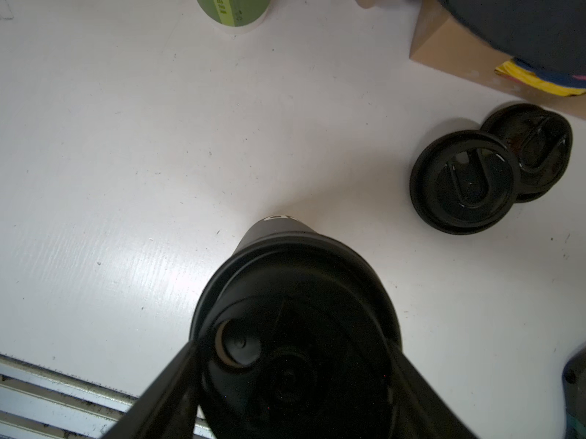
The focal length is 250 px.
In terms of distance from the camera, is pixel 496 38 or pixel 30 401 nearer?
pixel 496 38

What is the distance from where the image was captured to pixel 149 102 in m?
0.211

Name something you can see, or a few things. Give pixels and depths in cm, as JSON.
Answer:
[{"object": "bench", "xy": [82, 152], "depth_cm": 20.9}, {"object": "takeout coffee", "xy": [295, 341], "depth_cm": 8.2}, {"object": "cardboard box", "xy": [455, 53], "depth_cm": 20.4}]

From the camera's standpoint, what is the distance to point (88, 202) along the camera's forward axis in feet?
0.699

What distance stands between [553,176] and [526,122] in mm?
56

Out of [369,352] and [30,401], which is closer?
[369,352]

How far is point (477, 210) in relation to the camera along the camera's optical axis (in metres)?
0.216

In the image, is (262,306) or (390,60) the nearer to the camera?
(262,306)

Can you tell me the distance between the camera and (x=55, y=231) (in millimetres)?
212

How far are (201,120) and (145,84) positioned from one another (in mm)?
54

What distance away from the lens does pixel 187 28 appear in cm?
20.9

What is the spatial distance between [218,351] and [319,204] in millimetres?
164

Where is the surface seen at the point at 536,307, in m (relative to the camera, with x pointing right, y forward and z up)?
(0.253, 0.261, -0.086)

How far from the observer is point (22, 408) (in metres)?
0.219

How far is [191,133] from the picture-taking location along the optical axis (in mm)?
216

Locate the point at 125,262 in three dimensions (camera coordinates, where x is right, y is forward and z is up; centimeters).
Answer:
(-15.0, 22.0, -3.6)

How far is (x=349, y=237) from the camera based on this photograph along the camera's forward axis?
0.237m

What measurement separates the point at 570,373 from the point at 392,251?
0.230 metres
